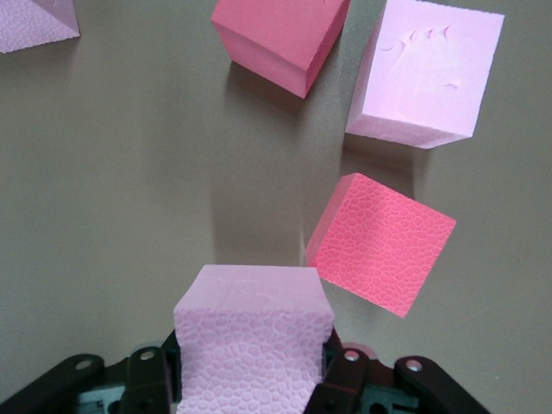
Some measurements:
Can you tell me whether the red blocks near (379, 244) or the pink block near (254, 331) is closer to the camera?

the pink block

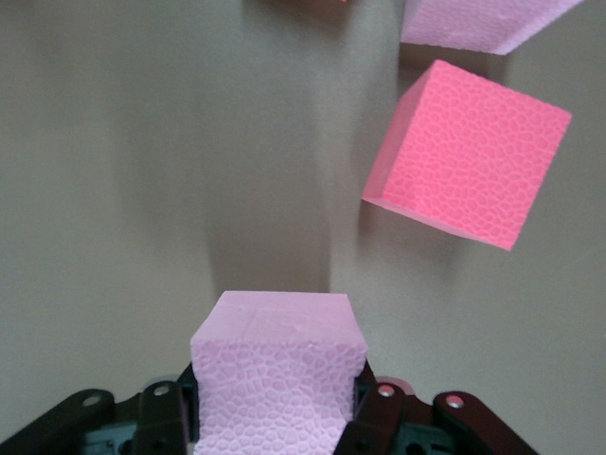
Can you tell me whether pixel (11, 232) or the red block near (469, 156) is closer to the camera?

the red block near (469, 156)

